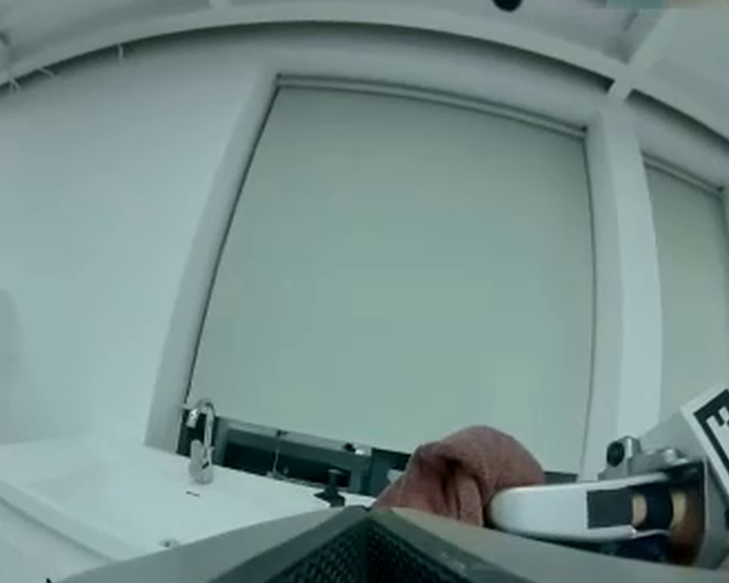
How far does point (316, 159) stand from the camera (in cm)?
149.9

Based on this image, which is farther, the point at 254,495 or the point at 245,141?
the point at 245,141

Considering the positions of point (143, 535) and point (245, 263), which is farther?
point (245, 263)

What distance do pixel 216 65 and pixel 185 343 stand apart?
4.584 ft

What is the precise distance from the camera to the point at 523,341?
1224 mm

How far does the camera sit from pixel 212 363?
1.198 metres

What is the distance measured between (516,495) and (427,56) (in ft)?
5.983

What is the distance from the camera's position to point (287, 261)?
1331 millimetres

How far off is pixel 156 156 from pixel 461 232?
4.409 feet

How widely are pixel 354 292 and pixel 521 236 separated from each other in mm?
747

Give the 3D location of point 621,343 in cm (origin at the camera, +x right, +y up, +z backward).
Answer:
(97.0, -16.7, -108.3)

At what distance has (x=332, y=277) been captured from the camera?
1307 millimetres

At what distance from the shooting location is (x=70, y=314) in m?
1.088

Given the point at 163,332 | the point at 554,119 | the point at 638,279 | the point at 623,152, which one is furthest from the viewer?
the point at 554,119

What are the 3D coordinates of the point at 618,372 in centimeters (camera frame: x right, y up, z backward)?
(95.1, -27.2, -105.4)

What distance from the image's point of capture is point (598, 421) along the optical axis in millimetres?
1073

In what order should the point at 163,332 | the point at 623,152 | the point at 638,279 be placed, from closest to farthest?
1. the point at 163,332
2. the point at 638,279
3. the point at 623,152

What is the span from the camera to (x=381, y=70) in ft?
5.098

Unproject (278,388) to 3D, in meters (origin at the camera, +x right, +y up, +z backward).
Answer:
(-0.314, -0.349, -1.165)

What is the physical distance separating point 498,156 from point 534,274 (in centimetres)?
59.9

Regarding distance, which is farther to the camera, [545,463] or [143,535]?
[545,463]

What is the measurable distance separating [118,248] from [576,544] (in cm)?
154.1

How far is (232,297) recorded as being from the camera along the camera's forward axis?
1.286 metres
